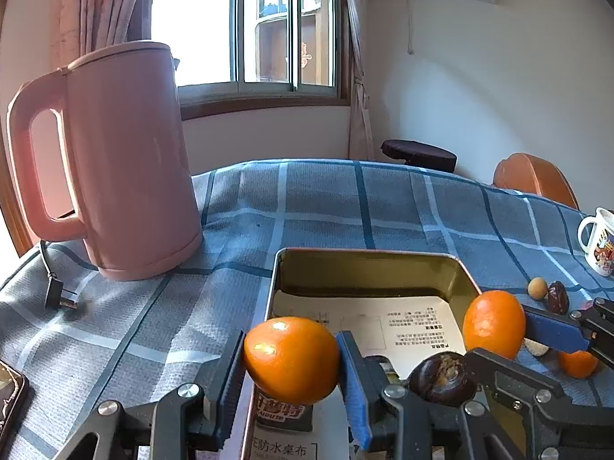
open gripper how much for the round orange fruit located at (291, 357) (cm)? Roughly is fine. Just the number. -> 4
Give an estimate of the distance between the dark round fruit located at (439, 380) and the round orange fruit located at (291, 357). In cm, please. Roughly is fine. Just the number. -> 10
distance camera the pink kettle
In cm, please. Roughly is fine. Just the number. -> 17
